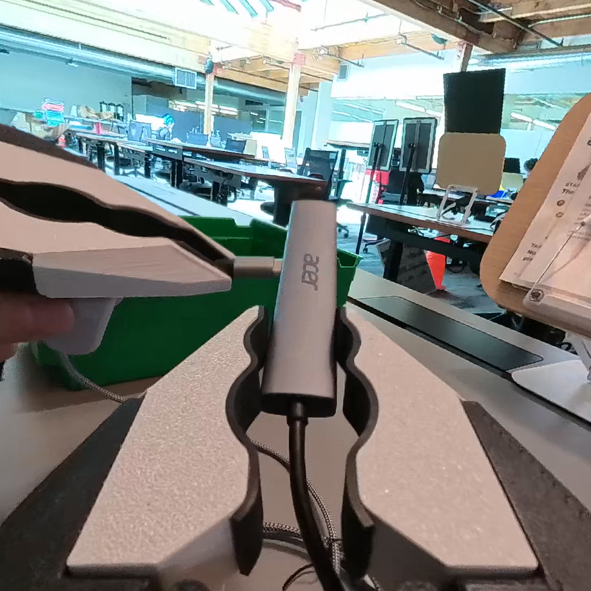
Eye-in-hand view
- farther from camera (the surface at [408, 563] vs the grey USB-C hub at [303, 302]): The grey USB-C hub at [303, 302]
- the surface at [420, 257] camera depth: 298.0 cm
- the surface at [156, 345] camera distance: 35.8 cm
